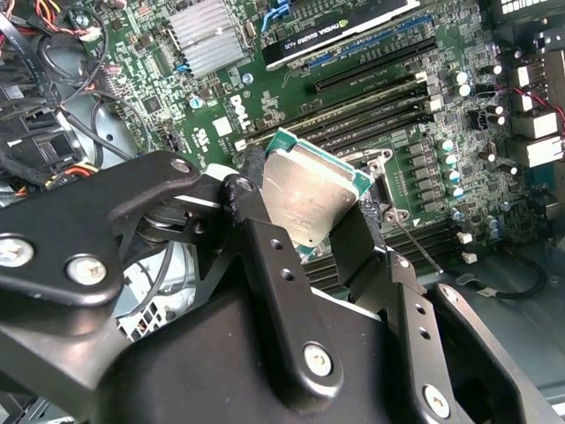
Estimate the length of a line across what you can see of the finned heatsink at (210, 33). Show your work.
Physical size ≈ 4.3 cm
Edges: (178, 48), (232, 25)
Size in pixels = √((232 - 178)² + (48 - 25)²) = 59 px
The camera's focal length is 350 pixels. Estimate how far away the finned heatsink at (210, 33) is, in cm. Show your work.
Distance = focal length × physical size / size in pixels = 350 × 4.3 / 59 = 25.5 cm
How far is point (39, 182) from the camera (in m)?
0.214
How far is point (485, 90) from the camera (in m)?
0.255
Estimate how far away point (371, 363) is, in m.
0.078
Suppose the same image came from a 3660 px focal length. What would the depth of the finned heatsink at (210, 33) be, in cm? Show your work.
Distance = focal length × physical size / size in pixels = 3660 × 4.3 / 59 = 266.7 cm
